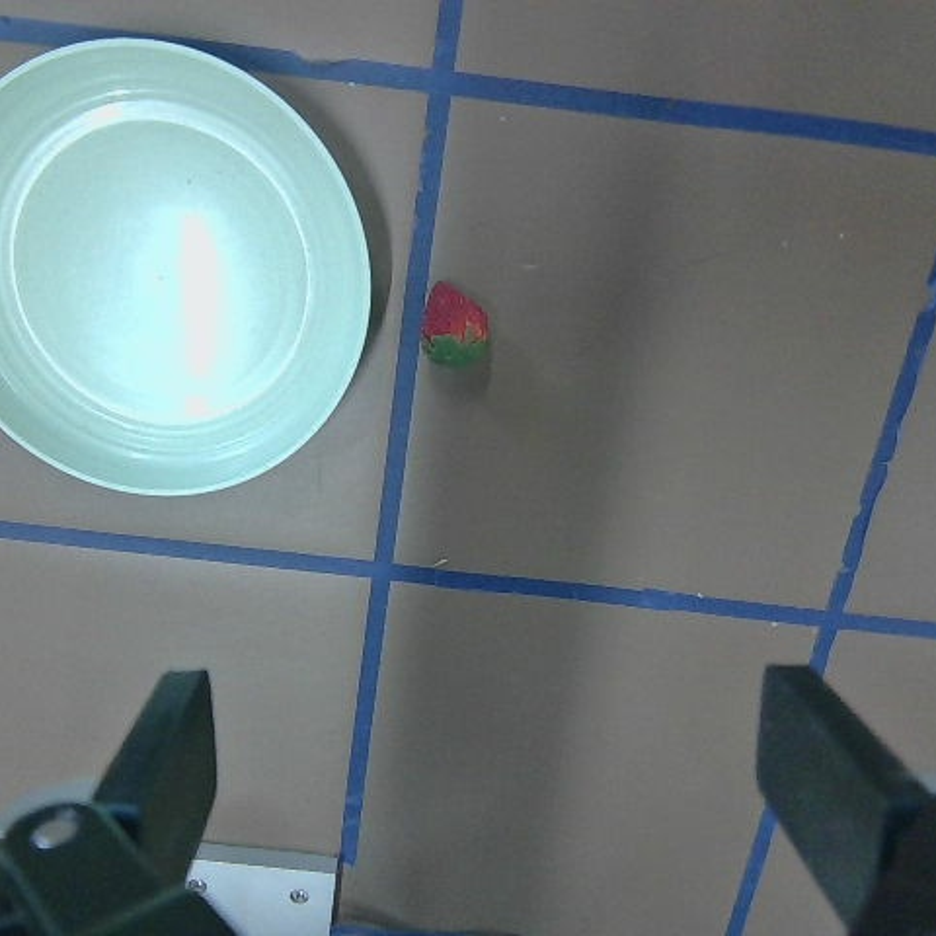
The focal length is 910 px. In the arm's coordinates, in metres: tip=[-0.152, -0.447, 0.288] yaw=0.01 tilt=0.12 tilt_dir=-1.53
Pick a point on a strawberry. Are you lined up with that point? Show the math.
Strawberry: at (453, 326)
Where the gripper would land: (455, 364)
Offset right in the picture: about -0.001 m
Offset up in the picture: about 0.017 m
Picture right, in the arm's axes = (cos(yaw), sin(yaw)) = (cos(0.01), sin(0.01)) = (1.000, 0.010)
Picture up, in the arm's axes = (-sin(yaw), cos(yaw)) = (-0.010, 1.000)
Move = offset right * picture right + offset up * picture up = -0.001 * (1.000, 0.010) + 0.017 * (-0.010, 1.000) = (-0.001, 0.017) m
Goal = tip + move = (-0.152, -0.447) + (-0.001, 0.017) = (-0.153, -0.430) m
Distance to move = sqrt((-0.001)^2 + 0.017^2) = 0.017 m
Lined up (within 0.02 m)? 0.017 < 0.02, so yes
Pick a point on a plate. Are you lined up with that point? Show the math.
Plate: at (145, 254)
Where the gripper would land: (455, 364)
Offset right in the picture: about -0.140 m
Offset up in the picture: about 0.048 m
Picture right, in the arm's axes = (cos(yaw), sin(yaw)) = (cos(0.01), sin(0.01)) = (1.000, 0.010)
Picture up, in the arm's axes = (-sin(yaw), cos(yaw)) = (-0.010, 1.000)
Move = offset right * picture right + offset up * picture up = -0.140 * (1.000, 0.010) + 0.048 * (-0.010, 1.000) = (-0.140, 0.047) m
Goal = tip + move = (-0.152, -0.447) + (-0.140, 0.047) = (-0.292, -0.400) m
Distance to move = sqrt((-0.140)^2 + 0.047^2) = 0.148 m
Lined up (within 0.02 m)? 0.148 >= 0.02, so no
